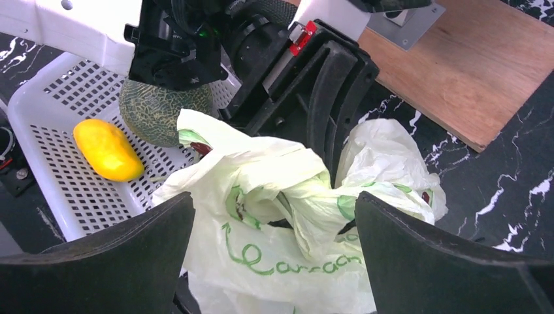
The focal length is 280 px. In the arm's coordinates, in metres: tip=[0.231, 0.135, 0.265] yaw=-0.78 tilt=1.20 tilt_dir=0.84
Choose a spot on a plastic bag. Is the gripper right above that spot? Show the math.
Plastic bag: pixel (300, 267)
Where the gripper would land: (300, 232)
Gap right in the picture ≈ 0.010 m
Gap up in the picture ≈ -0.038 m
Picture right, in the arm's axes = (cos(yaw), sin(yaw)) = (cos(-0.78), sin(-0.78)) = (0.711, -0.703)
Picture up, in the arm's axes = (-sin(yaw), cos(yaw)) = (0.703, 0.711)
Move = gap right · picture right + gap up · picture up = 0.010 · (0.711, -0.703) + (-0.038) · (0.703, 0.711) = (-0.020, -0.034) m
Goal = tip + move = (0.231, 0.135) + (-0.020, -0.034) = (0.211, 0.101) m
Length of the move = √((-0.020)² + (-0.034)²) = 0.039 m
Lined up (within 0.02 m)? 0.039 ≥ 0.02, so no
